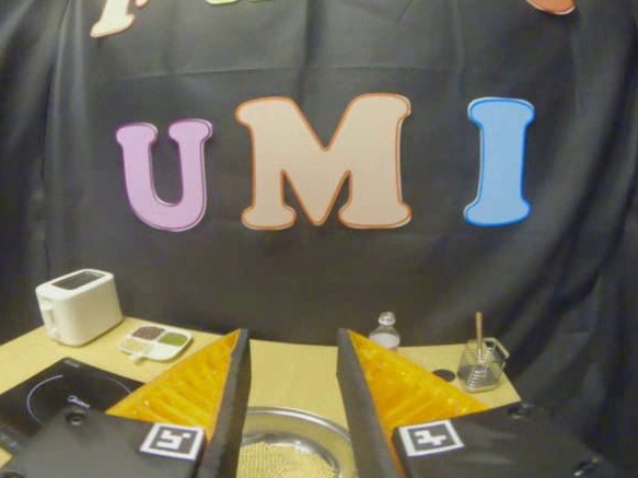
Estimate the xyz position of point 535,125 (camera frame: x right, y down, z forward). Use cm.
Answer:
(50.6, -27.1, 66.0)

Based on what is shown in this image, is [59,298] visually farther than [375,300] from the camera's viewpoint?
No

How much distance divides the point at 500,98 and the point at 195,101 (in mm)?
719

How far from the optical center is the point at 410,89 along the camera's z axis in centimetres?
67.9

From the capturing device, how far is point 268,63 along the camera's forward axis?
702 mm

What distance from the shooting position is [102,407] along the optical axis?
1.383ft

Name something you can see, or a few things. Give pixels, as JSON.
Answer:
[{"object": "pot", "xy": [292, 476]}]

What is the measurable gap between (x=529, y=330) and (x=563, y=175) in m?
0.464

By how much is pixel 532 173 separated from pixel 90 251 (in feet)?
3.931

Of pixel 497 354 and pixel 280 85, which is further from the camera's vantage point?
pixel 280 85

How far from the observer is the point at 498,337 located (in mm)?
819

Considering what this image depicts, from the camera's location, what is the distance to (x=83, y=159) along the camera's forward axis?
83.3cm

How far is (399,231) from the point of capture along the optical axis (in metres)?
0.766

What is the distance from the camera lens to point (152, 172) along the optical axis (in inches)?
31.54

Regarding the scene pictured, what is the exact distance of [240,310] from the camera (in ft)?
2.820

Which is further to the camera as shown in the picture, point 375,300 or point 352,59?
point 375,300

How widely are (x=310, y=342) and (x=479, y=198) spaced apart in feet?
1.852

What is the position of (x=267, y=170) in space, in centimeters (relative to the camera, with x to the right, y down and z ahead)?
(-11.4, -17.3, 76.1)
